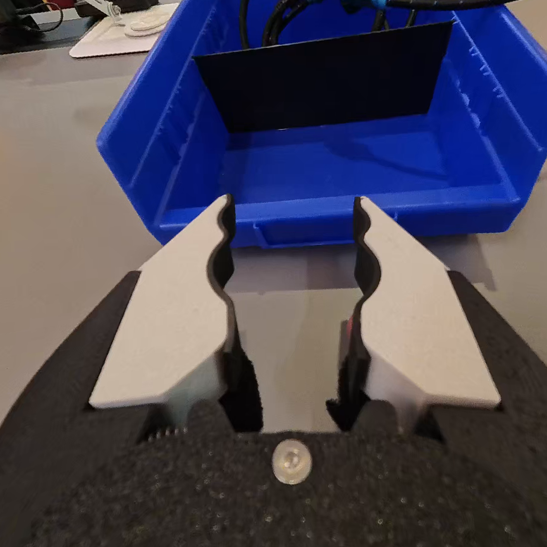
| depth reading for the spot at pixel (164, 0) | 550 millimeters |
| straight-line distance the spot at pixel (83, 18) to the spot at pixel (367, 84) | 614 millimeters |
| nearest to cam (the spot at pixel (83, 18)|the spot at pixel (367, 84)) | the spot at pixel (367, 84) |
